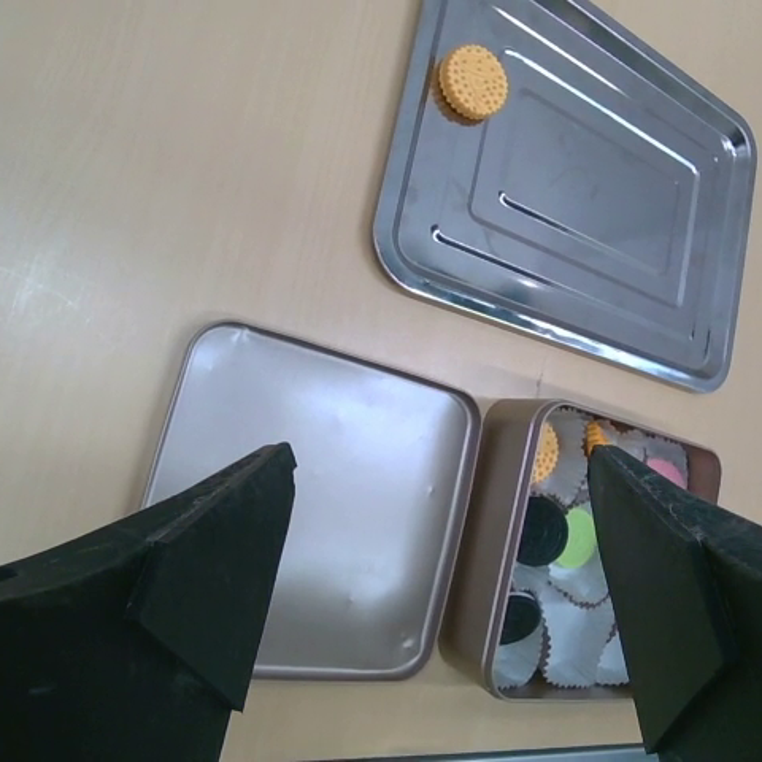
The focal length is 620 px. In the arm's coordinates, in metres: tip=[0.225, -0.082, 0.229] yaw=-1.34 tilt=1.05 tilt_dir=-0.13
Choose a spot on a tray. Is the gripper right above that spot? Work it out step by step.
Tray: at (578, 218)
Going straight down, the gripper lands at: (241, 441)
Gap right in the picture ~ 0.241 m
Gap up in the picture ~ 0.162 m
Picture right, in the arm's axes = (cos(yaw), sin(yaw)) = (cos(-1.34), sin(-1.34)) = (0.229, -0.973)
Picture up, in the arm's axes = (-sin(yaw), cos(yaw)) = (0.973, 0.229)
Move = gap right * picture right + gap up * picture up = 0.241 * (0.229, -0.973) + 0.162 * (0.973, 0.229) = (0.213, -0.197) m
New position = tip + move = (0.225, -0.082) + (0.213, -0.197) = (0.438, -0.279) m
Length of the move = sqrt(0.213**2 + (-0.197)**2) = 0.290 m
Lined up (within 0.02 m)? 0.290 >= 0.02, so no
